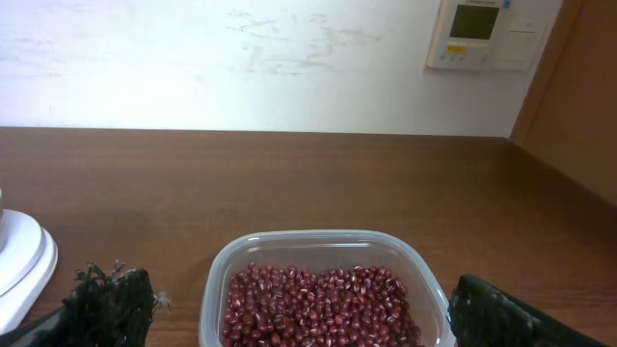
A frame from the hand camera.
Question: What's the depth of the surface at <241, 149> in this frame? Tell me briefly.
Answer: Its depth is about 545 millimeters.

Question: What's the distance from my viewpoint to the surface at <341, 39>? Tell me briefly.
Answer: Roughly 557 millimeters from the viewpoint.

Question: Between the surface at <169, 66> and the surface at <241, 149>, how far is it? Tell me briefly.
Answer: Around 191 millimeters.

Question: Estimate the camera's range to the surface at <51, 78>. Tell me briefly.
Answer: About 525 millimeters from the camera.

Question: depth of the surface at <236, 114>
Tell me briefly.
Answer: The camera is 599 millimeters from the surface at <236, 114>.

Question: Compute the depth of the surface at <169, 66> in camera coordinates. Tell me briefly.
Answer: Looks like 541 millimeters.

Question: Between the surface at <51, 78> and the surface at <364, 130>, what's the distance? Tell me briefly.
Answer: About 574 millimeters.

